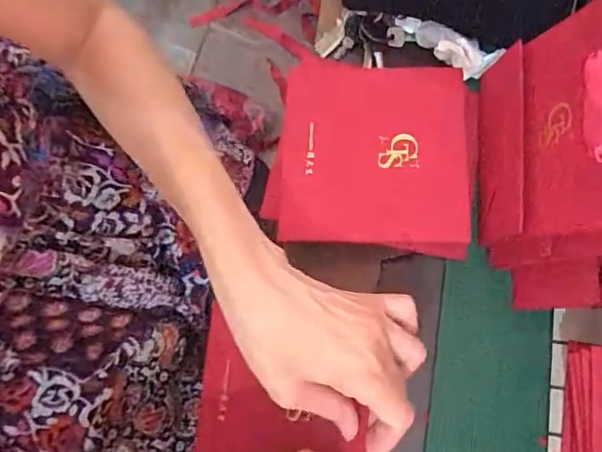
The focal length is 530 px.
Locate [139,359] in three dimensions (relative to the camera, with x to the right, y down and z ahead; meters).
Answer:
(-0.137, 0.115, 0.502)

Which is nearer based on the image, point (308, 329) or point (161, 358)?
point (308, 329)

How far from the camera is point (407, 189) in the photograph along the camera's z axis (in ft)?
1.259

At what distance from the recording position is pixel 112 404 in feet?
1.612

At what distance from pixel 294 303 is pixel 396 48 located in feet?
0.856

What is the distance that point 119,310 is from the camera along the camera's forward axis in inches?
18.35

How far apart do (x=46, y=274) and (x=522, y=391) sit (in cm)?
35.9

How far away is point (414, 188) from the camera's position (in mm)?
383

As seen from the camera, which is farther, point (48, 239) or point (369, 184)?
point (48, 239)

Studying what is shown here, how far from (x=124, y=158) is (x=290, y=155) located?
14.2 cm

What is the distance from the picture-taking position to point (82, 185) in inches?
17.03

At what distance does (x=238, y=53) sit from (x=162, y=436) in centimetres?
76.0

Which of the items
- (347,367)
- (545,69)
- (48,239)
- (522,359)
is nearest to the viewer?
(347,367)

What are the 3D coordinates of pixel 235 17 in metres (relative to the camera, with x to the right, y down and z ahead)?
(-0.124, -0.408, 1.038)

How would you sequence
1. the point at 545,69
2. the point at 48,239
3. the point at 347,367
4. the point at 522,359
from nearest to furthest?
the point at 347,367 → the point at 545,69 → the point at 522,359 → the point at 48,239

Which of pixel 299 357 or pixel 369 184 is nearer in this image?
pixel 299 357

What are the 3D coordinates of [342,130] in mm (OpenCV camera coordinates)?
(33, -73, 402)

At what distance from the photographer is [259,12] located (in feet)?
3.375

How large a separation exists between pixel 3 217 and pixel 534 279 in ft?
1.173

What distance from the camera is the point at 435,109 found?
1.283 feet

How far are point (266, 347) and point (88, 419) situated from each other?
256 millimetres

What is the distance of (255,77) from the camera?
103.4 centimetres

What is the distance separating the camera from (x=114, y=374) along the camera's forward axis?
0.491 metres
